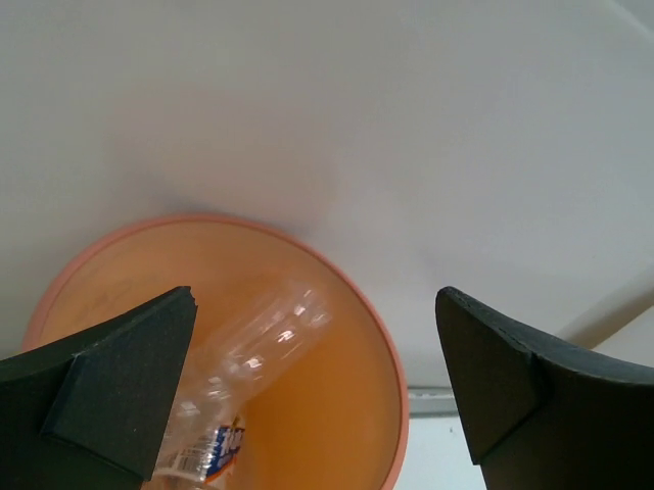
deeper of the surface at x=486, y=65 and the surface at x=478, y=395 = surface at x=486, y=65
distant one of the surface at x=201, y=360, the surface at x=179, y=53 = surface at x=201, y=360
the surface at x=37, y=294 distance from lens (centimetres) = 32.4
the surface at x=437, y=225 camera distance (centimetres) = 36.9
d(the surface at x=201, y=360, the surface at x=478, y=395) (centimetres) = 28.9
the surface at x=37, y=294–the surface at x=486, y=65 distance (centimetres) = 38.5
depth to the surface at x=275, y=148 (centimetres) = 27.3
